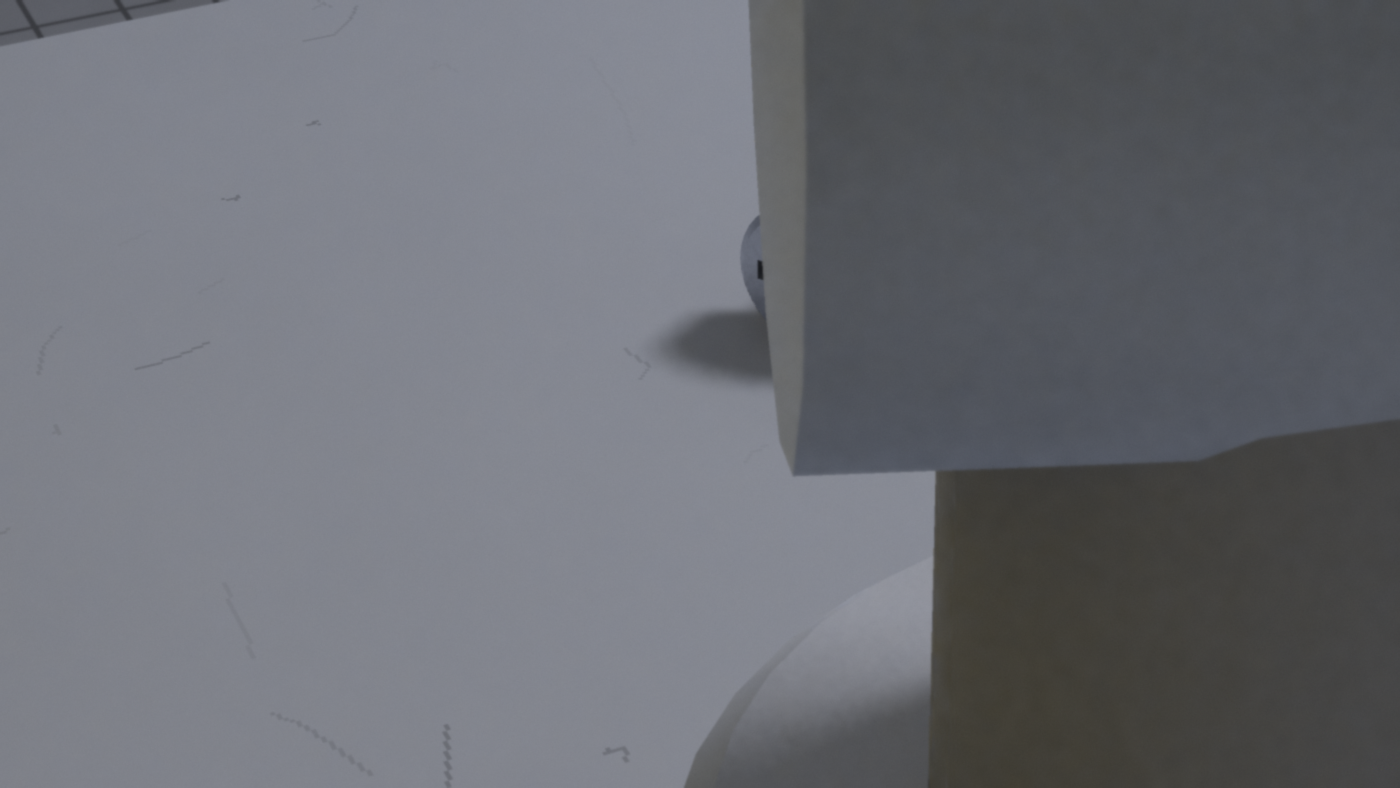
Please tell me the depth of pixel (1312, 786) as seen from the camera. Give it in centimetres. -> ~24.8cm
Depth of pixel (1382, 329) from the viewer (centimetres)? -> ~21.4cm
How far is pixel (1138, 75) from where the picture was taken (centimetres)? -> ~20.0cm
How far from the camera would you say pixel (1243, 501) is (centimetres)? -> ~23.5cm
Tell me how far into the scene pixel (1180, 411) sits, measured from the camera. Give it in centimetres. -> ~22.5cm
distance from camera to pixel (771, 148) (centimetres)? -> ~25.0cm
